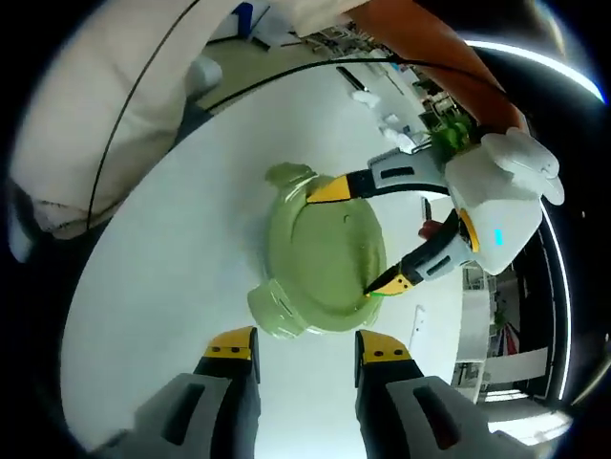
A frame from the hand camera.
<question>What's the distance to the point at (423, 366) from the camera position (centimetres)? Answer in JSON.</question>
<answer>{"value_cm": 42}</answer>
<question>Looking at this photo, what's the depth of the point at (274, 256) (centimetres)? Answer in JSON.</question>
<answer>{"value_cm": 15}</answer>
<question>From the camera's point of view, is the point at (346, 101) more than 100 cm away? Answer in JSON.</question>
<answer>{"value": false}</answer>
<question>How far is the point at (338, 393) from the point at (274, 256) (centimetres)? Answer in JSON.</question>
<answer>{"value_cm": 25}</answer>
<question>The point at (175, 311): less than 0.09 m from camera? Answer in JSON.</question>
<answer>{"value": false}</answer>
